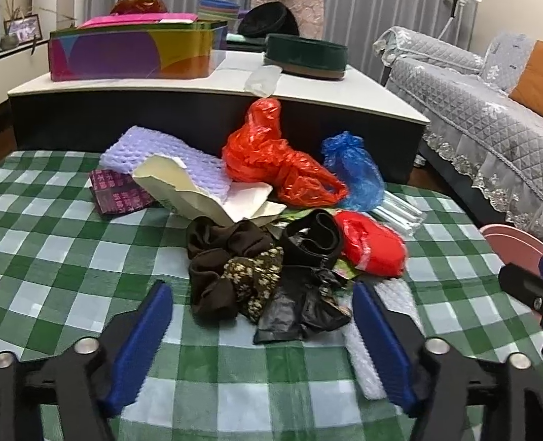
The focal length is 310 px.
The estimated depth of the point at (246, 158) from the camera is 299mm.
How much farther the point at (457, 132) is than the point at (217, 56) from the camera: 533mm.
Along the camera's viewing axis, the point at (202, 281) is 206mm out.
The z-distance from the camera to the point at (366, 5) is 1724mm.
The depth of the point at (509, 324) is 227mm.
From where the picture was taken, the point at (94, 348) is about 66mm away.
